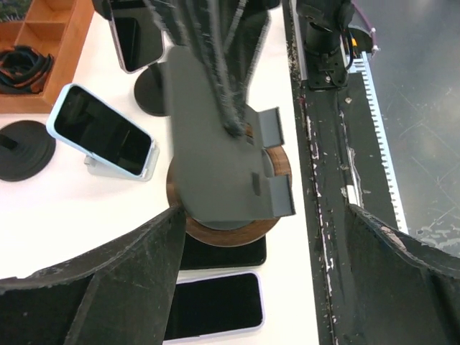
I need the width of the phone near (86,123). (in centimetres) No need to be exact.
About 8 cm.
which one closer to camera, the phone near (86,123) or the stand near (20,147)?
The phone.
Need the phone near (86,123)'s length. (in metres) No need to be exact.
About 0.16 m.
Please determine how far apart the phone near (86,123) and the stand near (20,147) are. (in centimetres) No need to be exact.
About 22 cm.
